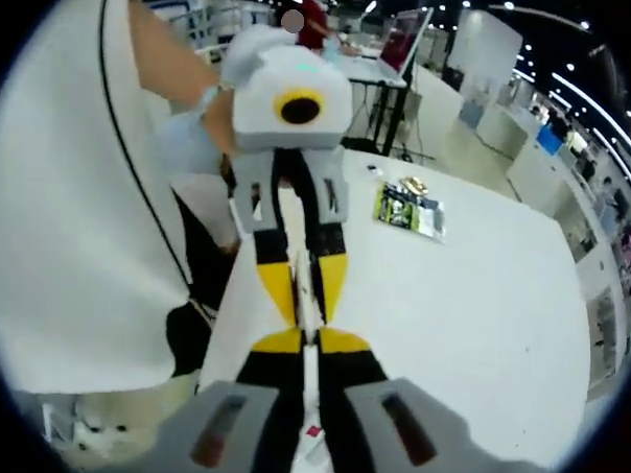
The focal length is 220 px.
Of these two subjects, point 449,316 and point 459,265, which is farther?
point 459,265

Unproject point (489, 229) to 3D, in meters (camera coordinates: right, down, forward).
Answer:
(0.431, -0.015, 0.417)

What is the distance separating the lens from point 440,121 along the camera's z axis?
1533mm

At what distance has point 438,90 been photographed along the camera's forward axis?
4.251ft

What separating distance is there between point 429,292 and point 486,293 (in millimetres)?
143

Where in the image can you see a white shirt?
(61, 191)

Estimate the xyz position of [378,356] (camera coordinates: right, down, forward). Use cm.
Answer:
(8.7, 16.6, 26.1)

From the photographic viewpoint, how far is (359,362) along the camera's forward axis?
7.7 cm

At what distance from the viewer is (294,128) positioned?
12.3 centimetres

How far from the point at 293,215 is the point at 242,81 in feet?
0.964

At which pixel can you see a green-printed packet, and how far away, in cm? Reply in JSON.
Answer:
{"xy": [406, 208], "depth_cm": 41.9}

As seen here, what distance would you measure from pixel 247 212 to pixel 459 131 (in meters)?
3.651

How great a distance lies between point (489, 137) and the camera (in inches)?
91.98

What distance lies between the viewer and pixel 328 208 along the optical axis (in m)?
0.152

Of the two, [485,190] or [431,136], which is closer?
[485,190]

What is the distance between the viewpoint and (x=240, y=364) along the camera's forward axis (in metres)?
0.240

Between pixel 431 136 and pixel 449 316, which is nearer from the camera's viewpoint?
pixel 449 316

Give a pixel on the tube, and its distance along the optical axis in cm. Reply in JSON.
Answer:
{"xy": [309, 385], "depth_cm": 23.3}

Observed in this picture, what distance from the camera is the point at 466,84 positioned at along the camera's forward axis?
2531mm

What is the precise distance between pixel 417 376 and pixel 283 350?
267mm
